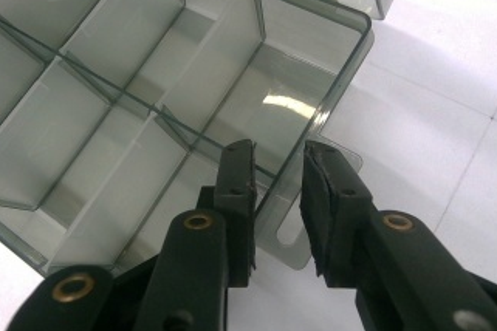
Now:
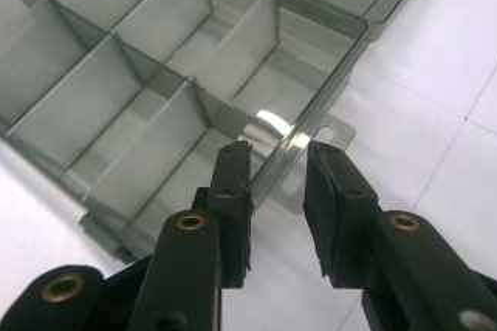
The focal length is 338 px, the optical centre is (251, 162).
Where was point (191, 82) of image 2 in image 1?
[159, 112]
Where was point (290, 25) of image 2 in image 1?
[276, 16]
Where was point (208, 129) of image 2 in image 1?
[190, 152]
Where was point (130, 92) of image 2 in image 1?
[98, 113]
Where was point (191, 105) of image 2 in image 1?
[165, 134]
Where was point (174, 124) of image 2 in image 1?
[146, 159]
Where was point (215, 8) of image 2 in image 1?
[188, 0]
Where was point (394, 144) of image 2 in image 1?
[408, 155]
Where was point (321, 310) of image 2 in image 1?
out of view
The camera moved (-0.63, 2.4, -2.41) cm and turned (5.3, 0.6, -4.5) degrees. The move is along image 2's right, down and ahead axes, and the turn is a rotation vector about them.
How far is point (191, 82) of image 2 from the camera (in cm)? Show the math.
Match in image 1: (159, 112)
Lens distortion: small
Without the rotation = (159, 112) rotated by (-5.3, -0.6, 4.5) degrees = (159, 136)
Shift in y = 136 - 82 = 54 px
Pixels from centre = 136 - 162 = -26 px
Depth = (focal length × move down - pixels from centre × move ahead) / shift = (338 × 2.4 - (-26) × (-2.41)) / 54 = (811.2 - 62.66) / 54 = 748.54 / 54 = 13.9 cm
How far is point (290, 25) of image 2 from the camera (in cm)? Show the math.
Match in image 1: (276, 16)
Lens distortion: small
Without the rotation = (276, 16) rotated by (-5.3, -0.6, 4.5) degrees = (281, 54)
Shift in y = 54 - 25 = 29 px
Pixels from centre = 54 - 162 = -108 px
Depth = (focal length × move down - pixels from centre × move ahead) / shift = (338 × 2.4 - (-108) × (-2.41)) / 29 = (811.2 - 260.28) / 29 = 550.92 / 29 = 19.0 cm
